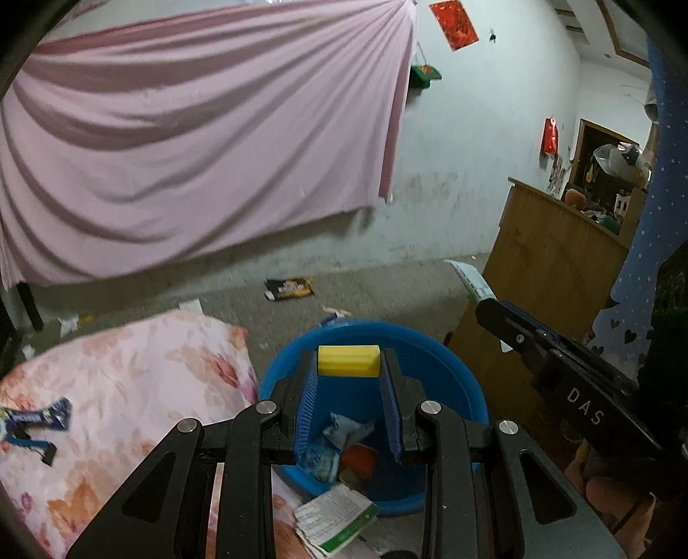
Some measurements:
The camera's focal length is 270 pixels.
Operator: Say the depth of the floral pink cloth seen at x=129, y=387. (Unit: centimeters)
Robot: 17.4 cm
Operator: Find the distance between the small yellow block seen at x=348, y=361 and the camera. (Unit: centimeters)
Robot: 11.5 cm
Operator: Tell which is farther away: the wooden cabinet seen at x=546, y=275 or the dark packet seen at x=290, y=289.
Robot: the dark packet
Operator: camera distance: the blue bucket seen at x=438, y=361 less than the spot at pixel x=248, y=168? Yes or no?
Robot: yes
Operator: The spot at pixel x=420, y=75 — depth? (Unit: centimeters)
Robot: 80.9 cm
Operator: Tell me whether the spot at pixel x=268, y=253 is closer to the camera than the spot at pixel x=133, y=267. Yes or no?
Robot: no
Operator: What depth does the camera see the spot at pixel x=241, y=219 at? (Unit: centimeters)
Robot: 88.0 cm
